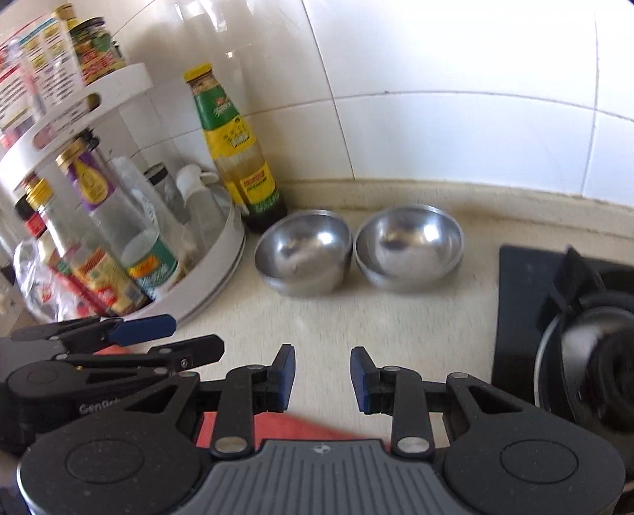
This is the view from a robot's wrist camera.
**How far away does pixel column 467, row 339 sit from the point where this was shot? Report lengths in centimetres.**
Pixel column 467, row 339 sits about 26.1 centimetres away.

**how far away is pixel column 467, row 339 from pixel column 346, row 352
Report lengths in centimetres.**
Roughly 11.8 centimetres.

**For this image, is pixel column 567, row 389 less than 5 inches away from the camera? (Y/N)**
N

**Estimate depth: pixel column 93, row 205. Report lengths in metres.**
Depth: 0.255 metres.

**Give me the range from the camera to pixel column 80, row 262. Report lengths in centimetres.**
Maybe 28.5 centimetres.

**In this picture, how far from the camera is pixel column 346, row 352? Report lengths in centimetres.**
29.0 centimetres.

